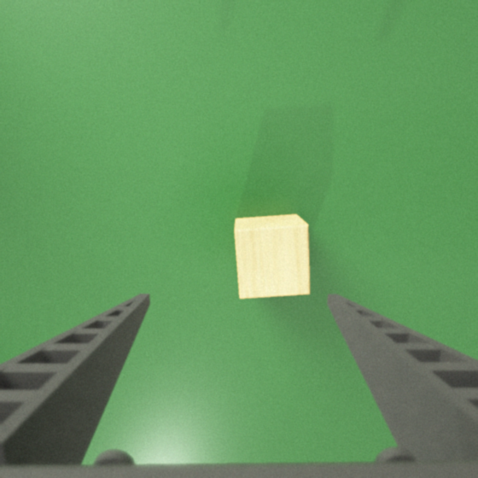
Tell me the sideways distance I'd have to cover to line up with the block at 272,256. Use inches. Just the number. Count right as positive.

0.6

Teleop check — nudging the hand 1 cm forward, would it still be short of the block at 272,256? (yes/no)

yes

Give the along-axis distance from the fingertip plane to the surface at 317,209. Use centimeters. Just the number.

6.3

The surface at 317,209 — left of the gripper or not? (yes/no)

no

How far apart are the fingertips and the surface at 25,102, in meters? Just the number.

0.152

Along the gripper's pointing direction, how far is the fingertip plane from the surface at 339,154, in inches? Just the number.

2.5

